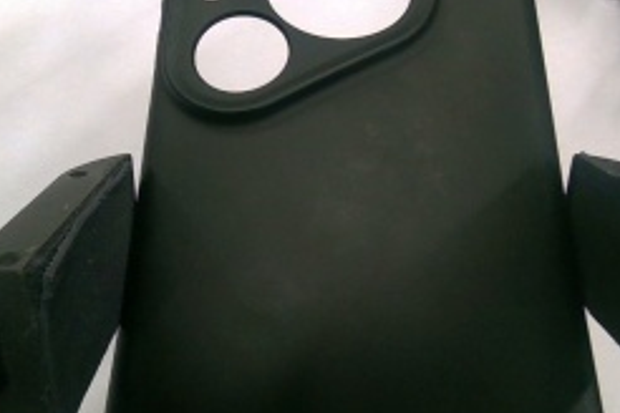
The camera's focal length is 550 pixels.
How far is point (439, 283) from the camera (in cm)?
8.1
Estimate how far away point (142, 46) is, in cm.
20.2
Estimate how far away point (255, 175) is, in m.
0.087
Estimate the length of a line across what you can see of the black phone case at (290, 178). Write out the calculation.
Real size ≈ 6.7 cm
Opposite edges: (142, 178), (560, 178)
Size in pixels = 560 − 142 = 418 px
